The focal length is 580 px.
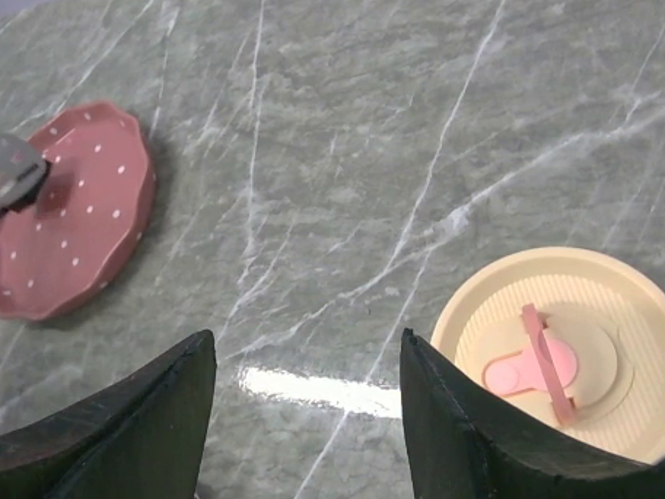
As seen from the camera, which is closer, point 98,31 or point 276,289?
point 276,289

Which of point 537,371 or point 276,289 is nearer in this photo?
point 537,371

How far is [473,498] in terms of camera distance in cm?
7.0

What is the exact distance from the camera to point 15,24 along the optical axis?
2.207 feet

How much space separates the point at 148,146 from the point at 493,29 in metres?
0.264

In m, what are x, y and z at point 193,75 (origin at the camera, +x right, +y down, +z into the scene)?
(-0.117, -0.146, 0.485)

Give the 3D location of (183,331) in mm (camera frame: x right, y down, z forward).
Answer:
(-102, 56, 387)

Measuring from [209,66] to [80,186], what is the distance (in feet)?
0.484

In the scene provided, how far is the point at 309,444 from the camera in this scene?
1.037ft

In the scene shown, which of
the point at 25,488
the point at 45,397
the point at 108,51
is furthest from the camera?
the point at 108,51

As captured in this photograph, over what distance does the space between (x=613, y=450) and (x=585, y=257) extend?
8.7 centimetres

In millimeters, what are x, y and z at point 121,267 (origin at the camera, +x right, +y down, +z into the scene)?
(-161, 14, 435)

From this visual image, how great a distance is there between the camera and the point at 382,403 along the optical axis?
30.7 centimetres

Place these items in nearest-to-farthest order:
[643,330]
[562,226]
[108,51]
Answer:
1. [643,330]
2. [562,226]
3. [108,51]

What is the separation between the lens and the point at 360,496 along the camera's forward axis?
293mm

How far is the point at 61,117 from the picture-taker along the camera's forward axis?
1.672 ft

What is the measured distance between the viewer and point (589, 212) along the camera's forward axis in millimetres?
297

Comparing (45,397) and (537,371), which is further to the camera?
(45,397)

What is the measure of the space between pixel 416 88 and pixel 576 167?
118mm

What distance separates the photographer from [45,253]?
472mm

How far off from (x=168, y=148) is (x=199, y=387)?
1.208 feet

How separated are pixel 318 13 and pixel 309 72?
0.054m

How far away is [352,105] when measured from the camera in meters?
0.395
